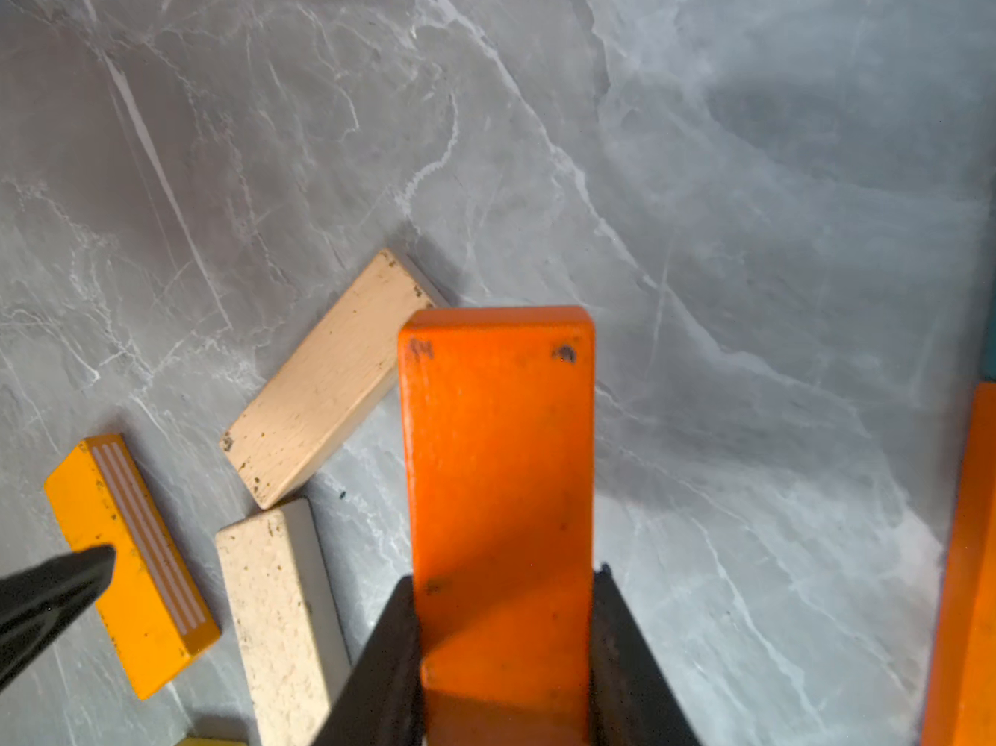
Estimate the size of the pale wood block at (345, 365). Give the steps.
Physical span ~ 9.1 cm
Edges: (245, 483), (422, 276)
Span in the image = sqrt((422 - 245)**2 + (483 - 276)**2) = 272 px
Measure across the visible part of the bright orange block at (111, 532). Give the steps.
Physical span ~ 8.8 cm
Edges: (71, 453), (181, 670)
Span in the image = sqrt((181 - 71)**2 + (670 - 453)**2) = 243 px
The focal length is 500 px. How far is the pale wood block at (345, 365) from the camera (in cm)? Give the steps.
Depth = focal length * physical span / span in the image = 500 * 9.1 / 272 = 16.7 cm
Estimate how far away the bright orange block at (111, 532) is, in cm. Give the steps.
Depth = focal length * physical span / span in the image = 500 * 8.8 / 243 = 18.1 cm
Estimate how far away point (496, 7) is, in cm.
17.5
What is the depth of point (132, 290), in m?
0.21
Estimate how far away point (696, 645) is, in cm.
14.5
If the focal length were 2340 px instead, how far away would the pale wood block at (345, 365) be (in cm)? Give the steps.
Depth = focal length * physical span / span in the image = 2340 * 9.1 / 272 = 78.3 cm
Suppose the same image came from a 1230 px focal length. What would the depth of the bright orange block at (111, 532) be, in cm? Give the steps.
Depth = focal length * physical span / span in the image = 1230 * 8.8 / 243 = 44.5 cm
